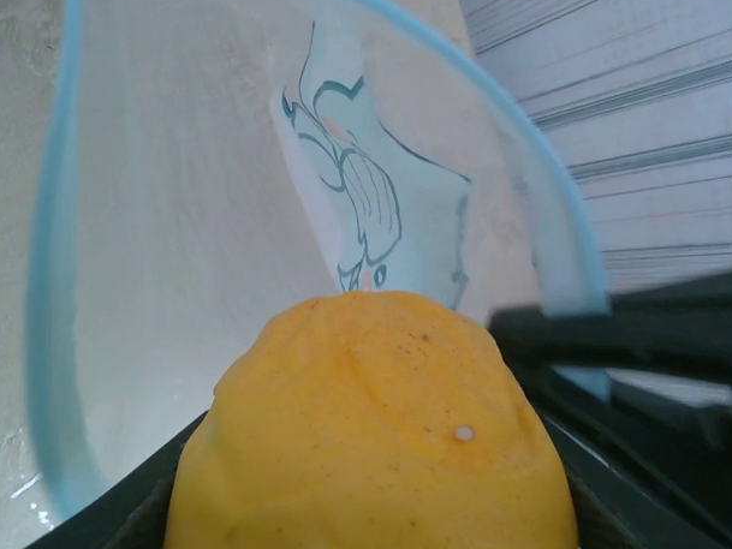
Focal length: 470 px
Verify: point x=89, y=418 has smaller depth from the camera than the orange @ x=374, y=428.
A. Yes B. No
B
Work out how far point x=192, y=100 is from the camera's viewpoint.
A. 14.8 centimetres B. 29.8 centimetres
B
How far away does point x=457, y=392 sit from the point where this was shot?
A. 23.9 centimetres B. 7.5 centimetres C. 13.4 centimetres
B
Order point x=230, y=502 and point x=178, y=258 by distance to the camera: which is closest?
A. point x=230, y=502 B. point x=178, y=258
A
